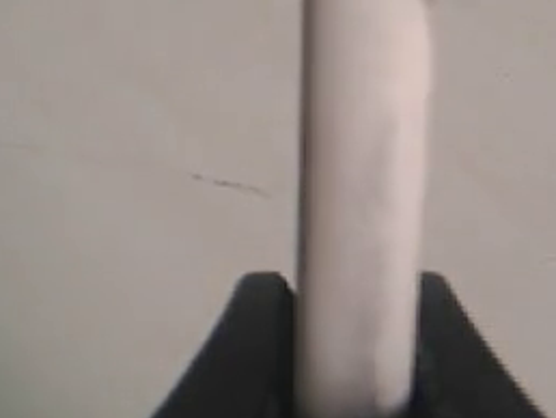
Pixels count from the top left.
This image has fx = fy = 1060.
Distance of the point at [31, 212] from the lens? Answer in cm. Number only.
35.2

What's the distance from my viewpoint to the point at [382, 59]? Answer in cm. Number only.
7.7

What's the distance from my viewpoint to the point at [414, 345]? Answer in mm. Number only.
99

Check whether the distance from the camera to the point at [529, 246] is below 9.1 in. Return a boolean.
False

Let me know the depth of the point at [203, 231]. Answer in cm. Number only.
34.9

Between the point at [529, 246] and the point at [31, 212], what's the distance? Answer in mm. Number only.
162

